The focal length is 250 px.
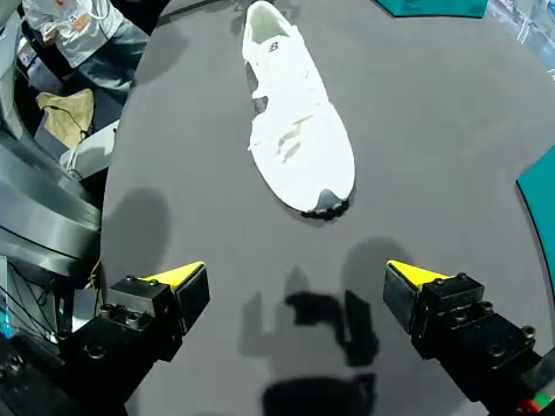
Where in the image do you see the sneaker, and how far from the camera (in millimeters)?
(291, 124), 238 millimeters

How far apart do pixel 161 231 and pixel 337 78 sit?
0.334 metres

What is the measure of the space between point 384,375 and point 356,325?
0.068 metres

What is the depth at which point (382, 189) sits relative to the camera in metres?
0.260

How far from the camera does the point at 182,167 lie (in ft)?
1.089

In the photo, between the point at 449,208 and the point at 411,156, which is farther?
the point at 411,156

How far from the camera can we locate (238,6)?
492mm

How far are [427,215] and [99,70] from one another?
1444 millimetres

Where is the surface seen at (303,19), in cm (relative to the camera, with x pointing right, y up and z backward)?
(4.8, 39.4, -40.8)

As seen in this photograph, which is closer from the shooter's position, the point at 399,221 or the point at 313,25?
the point at 399,221

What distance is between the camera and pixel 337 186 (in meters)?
0.222

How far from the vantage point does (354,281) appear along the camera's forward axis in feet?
0.775

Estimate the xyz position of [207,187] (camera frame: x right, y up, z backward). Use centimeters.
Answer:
(-9.1, 2.5, -31.1)

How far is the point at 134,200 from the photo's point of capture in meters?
0.334

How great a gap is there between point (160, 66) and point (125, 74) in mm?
903

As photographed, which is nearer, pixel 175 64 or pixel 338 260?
pixel 338 260

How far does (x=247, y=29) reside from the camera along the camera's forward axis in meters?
0.334

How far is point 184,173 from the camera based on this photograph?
328mm
